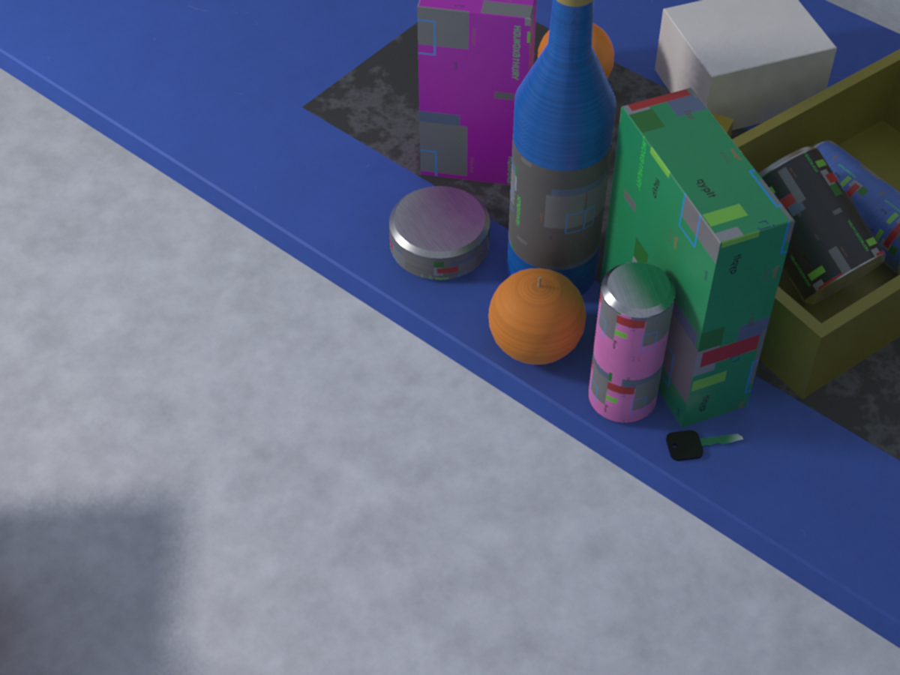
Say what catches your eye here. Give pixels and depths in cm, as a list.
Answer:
- can (439, 232): 121.2 cm

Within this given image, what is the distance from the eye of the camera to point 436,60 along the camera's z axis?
1.203 m

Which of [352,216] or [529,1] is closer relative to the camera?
[529,1]

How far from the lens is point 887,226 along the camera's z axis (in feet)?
3.932

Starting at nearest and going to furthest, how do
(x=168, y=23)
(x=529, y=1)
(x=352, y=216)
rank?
(x=529, y=1) < (x=352, y=216) < (x=168, y=23)

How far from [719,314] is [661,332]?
0.045 m

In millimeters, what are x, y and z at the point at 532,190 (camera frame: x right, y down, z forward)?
(64, -113, 1119)

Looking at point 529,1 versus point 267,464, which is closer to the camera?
point 529,1

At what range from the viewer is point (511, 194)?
3.789 feet

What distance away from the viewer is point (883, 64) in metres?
1.289

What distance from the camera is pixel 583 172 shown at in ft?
3.604

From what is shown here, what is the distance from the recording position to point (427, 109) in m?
1.246

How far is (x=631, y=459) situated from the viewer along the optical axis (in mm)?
1117

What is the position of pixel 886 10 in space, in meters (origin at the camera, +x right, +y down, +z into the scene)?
(0.854, -0.640, 2.844)

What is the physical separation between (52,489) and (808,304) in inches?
52.94

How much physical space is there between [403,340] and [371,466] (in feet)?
0.833

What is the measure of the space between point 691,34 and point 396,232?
34.1cm

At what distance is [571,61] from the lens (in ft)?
3.416
